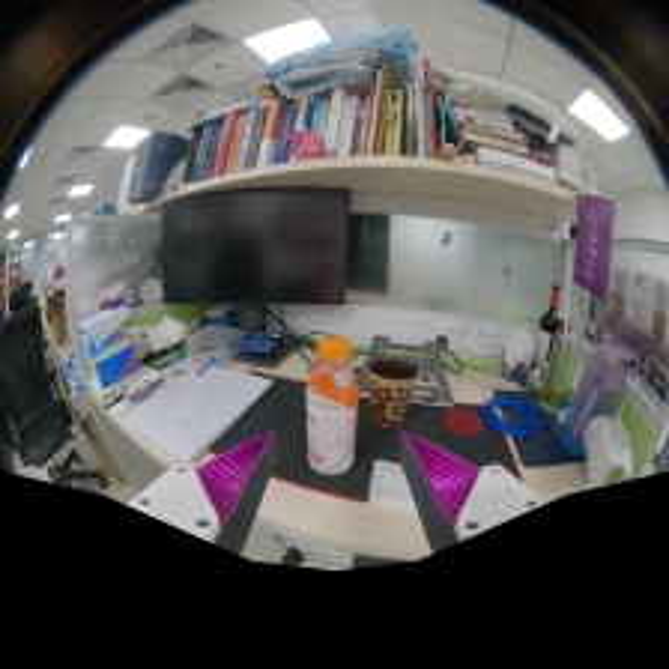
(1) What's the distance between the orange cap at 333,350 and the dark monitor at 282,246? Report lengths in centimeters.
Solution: 45.6 cm.
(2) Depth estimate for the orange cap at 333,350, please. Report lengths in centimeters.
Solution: 28.8 cm.
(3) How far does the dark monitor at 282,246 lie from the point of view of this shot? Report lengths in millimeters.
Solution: 647 mm.
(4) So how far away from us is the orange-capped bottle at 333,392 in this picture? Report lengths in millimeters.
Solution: 289 mm.
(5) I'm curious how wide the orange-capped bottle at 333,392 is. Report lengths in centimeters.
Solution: 5.6 cm.
